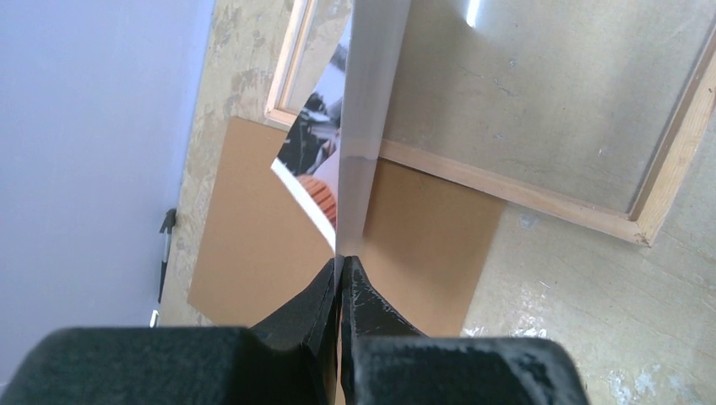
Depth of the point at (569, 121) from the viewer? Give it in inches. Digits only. 12.5
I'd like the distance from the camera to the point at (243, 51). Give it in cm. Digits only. 53.0
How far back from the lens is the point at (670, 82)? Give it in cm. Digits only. 28.3
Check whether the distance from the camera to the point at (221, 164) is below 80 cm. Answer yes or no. Yes.
